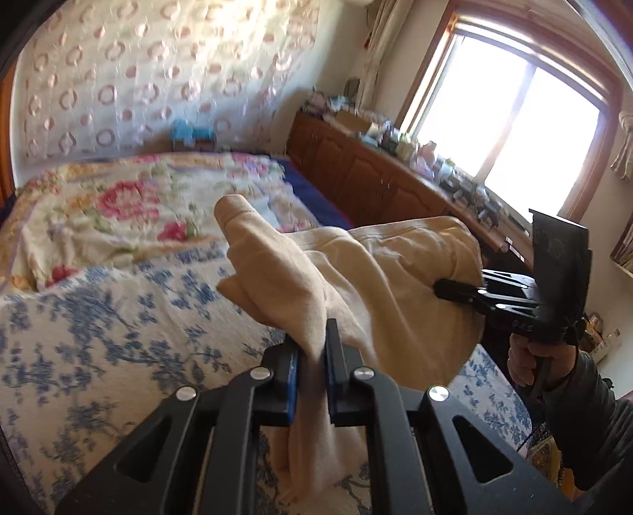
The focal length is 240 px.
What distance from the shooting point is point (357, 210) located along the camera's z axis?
5.228ft

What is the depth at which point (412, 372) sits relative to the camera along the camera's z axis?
0.171m

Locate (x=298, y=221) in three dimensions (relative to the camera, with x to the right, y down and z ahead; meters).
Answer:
(-0.057, -0.160, 0.916)

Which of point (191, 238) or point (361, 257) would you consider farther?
point (191, 238)

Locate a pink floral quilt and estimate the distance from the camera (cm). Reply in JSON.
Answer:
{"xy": [119, 206], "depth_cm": 63.0}

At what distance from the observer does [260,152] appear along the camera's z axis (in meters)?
1.899

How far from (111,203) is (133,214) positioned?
13.1 centimetres

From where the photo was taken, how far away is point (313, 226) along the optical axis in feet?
3.011

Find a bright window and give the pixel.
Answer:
[506, 126]

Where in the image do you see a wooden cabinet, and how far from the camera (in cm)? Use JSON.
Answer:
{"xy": [376, 178], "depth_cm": 142.4}

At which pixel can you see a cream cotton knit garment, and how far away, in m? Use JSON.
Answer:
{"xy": [356, 277], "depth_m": 0.194}

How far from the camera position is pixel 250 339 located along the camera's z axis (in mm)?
211

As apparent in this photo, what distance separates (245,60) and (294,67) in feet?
1.363

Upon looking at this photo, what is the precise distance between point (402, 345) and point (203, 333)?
172 millimetres

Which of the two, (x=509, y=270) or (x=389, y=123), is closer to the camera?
(x=509, y=270)

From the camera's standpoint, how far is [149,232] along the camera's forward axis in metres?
0.602

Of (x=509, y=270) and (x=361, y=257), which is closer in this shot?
(x=361, y=257)

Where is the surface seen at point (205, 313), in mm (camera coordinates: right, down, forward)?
(-104, 48, 214)

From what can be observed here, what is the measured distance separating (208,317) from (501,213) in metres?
1.620

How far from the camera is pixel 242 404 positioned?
2.55 inches

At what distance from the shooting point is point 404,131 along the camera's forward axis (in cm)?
163.1
